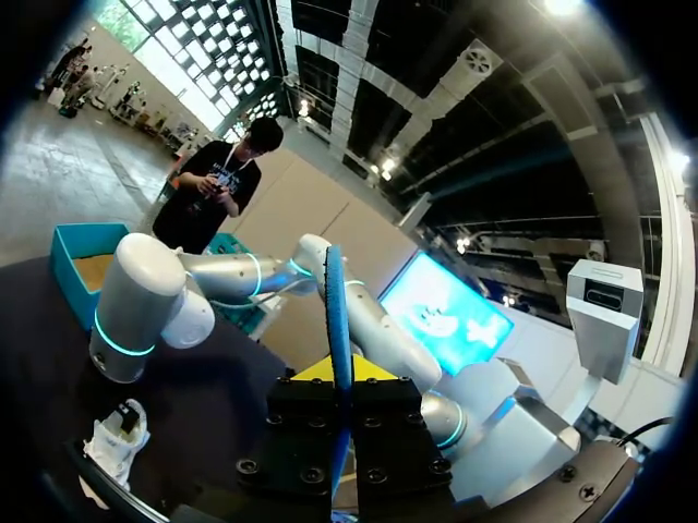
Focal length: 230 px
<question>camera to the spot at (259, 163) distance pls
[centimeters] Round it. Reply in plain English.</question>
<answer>The depth of the spot at (259, 163) is 224cm.</answer>
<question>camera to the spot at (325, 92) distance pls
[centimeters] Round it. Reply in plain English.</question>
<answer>The depth of the spot at (325, 92) is 545cm.</answer>
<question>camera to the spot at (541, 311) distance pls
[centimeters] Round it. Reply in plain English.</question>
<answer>The depth of the spot at (541, 311) is 542cm.</answer>
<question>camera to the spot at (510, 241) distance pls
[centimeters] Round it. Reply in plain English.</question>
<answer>The depth of the spot at (510, 241) is 531cm.</answer>
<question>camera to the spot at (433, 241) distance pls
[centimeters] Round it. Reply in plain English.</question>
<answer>The depth of the spot at (433, 241) is 724cm.</answer>
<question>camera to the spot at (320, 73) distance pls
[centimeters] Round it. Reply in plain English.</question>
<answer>The depth of the spot at (320, 73) is 476cm.</answer>
